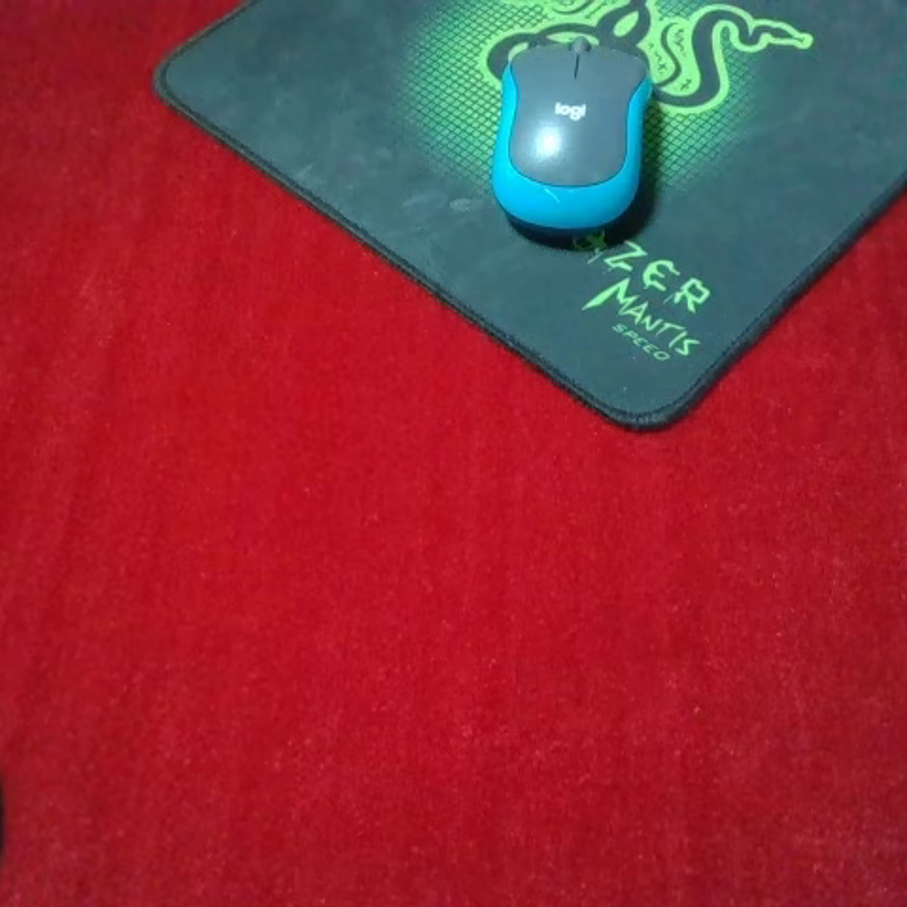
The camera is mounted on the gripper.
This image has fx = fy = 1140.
Give the fingertip-relative position of the mouse at (569, 136), gripper frame. 2.0 inches right, 0.8 inches up, 12.9 inches forward
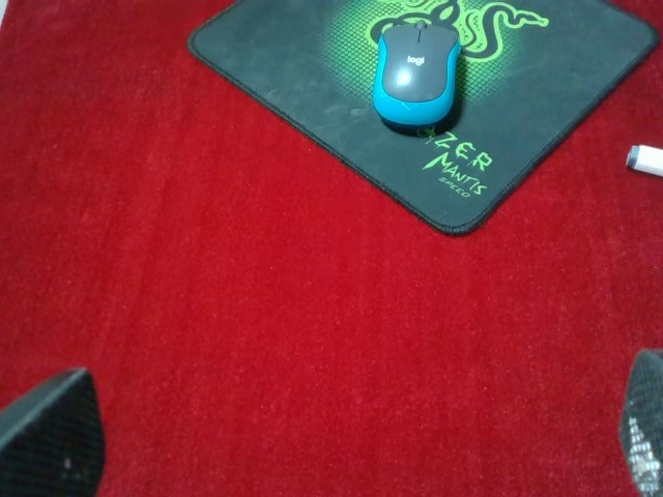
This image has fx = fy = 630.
Give the fingertip-relative position of the mouse at (414, 70), gripper frame. 2.0 inches right, 0.9 inches up, 13.0 inches forward
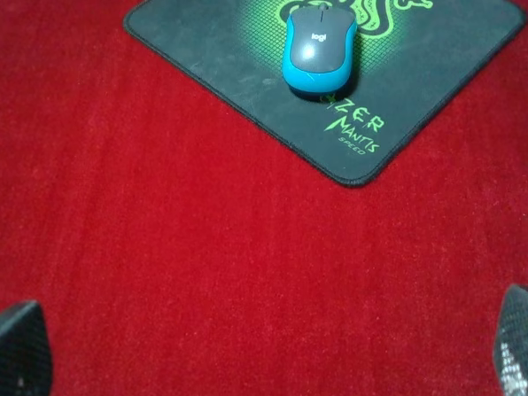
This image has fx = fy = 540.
Give the fingertip-relative position of the mouse at (319, 48), gripper frame. 2.0 inches right, 0.9 inches up, 12.9 inches forward
